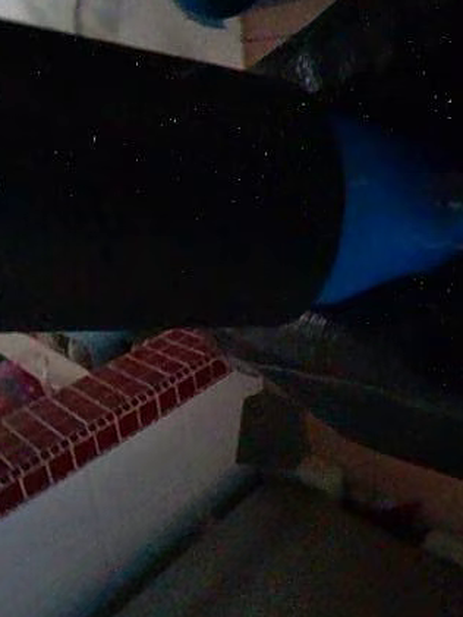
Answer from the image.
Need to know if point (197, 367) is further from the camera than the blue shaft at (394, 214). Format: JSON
{"answer": true}
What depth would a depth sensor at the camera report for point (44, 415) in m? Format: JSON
{"answer_m": 1.057}
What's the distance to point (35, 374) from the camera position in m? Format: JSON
{"answer_m": 1.255}
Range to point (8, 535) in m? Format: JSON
{"answer_m": 0.937}
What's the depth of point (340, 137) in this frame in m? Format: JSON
{"answer_m": 0.061}
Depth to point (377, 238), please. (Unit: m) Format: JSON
{"answer_m": 0.062}
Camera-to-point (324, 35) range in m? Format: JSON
{"answer_m": 0.065}
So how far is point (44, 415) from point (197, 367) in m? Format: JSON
{"answer_m": 0.301}
